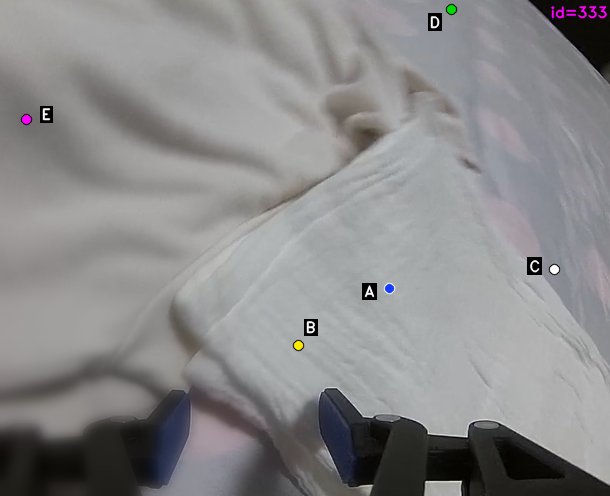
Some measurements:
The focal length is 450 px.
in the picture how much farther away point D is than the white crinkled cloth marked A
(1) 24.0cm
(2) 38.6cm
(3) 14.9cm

(2) 38.6cm

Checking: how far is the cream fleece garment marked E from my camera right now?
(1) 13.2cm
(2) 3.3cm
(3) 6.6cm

(1) 13.2cm

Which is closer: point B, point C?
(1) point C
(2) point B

(2) point B

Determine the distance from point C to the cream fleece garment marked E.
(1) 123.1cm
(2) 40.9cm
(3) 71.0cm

(2) 40.9cm

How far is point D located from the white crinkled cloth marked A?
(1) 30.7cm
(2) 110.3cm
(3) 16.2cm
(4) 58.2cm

(4) 58.2cm

